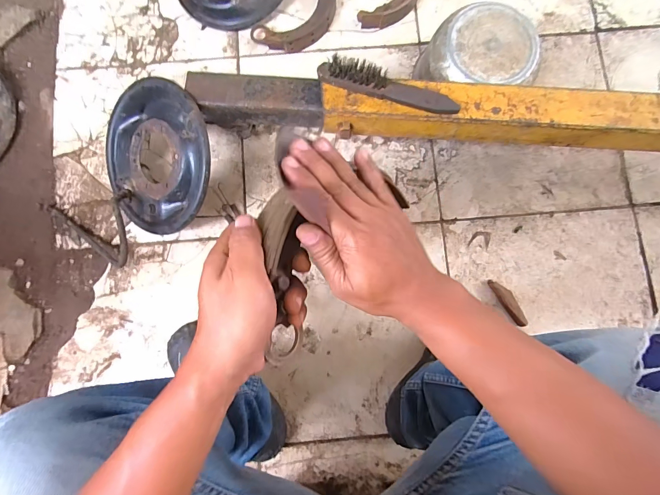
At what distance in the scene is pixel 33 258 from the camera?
703mm

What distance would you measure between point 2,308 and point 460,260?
89.5 centimetres

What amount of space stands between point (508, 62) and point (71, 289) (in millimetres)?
944

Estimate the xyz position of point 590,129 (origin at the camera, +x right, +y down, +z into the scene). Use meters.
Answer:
(0.428, -0.194, 0.567)

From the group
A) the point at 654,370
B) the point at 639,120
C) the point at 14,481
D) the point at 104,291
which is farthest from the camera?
the point at 104,291

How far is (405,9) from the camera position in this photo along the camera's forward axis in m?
0.744

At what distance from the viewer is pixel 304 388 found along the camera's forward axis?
0.665 meters

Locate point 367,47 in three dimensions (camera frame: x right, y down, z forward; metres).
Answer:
(0.082, -0.439, 0.757)

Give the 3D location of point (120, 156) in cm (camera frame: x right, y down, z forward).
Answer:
(-41.2, -17.8, 67.7)

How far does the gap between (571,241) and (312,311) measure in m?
0.547

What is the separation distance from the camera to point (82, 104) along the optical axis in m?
0.740

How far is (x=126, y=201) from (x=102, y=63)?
1.121 ft

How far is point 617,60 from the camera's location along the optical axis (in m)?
0.746

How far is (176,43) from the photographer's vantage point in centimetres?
75.5

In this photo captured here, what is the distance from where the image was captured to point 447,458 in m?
0.323

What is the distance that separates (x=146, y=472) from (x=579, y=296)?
0.785m

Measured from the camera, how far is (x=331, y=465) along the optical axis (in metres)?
0.645

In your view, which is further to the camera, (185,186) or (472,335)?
(185,186)

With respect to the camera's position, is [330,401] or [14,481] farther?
[330,401]

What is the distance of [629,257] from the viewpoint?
0.698 metres

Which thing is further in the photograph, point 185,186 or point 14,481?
point 185,186

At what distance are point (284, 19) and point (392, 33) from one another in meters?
0.239

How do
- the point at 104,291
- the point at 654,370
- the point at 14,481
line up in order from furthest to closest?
the point at 104,291 → the point at 654,370 → the point at 14,481
